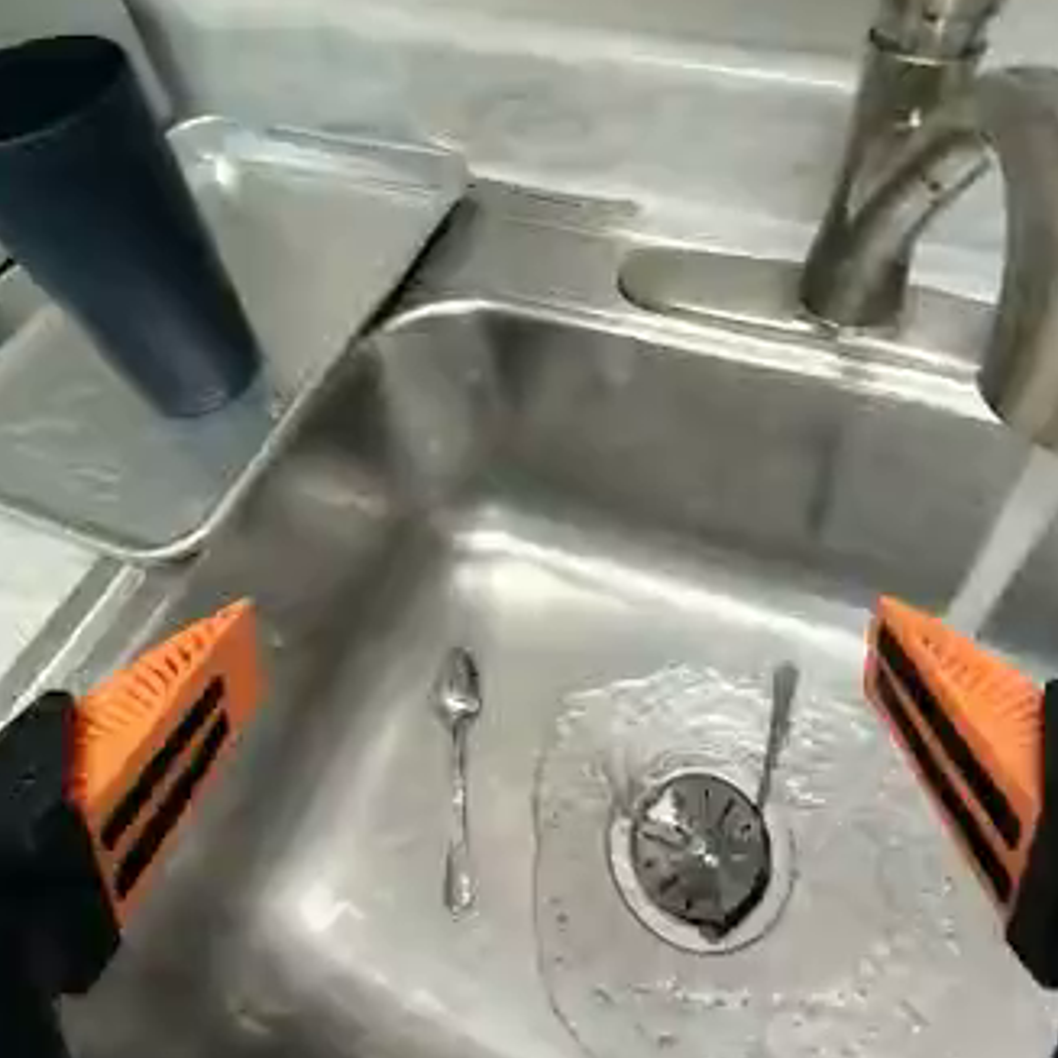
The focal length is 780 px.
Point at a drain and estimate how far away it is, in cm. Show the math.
Position in the image: (697, 862)
Edge pixels: (643, 921), (755, 809)
Apparent size = √((755 − 643)² + (921 − 809)²) = 158 px
Real size ≈ 9.6 cm
Distance = focal length × real size / apparent size = 780 × 9.6 / 158 = 47.4 cm
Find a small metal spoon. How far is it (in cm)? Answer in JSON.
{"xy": [457, 687], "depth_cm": 53.7}
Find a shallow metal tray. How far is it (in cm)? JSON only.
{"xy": [4, 412], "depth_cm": 42.3}
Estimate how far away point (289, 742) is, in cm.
48.5
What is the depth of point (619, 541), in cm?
56.5
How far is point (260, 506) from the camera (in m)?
0.40
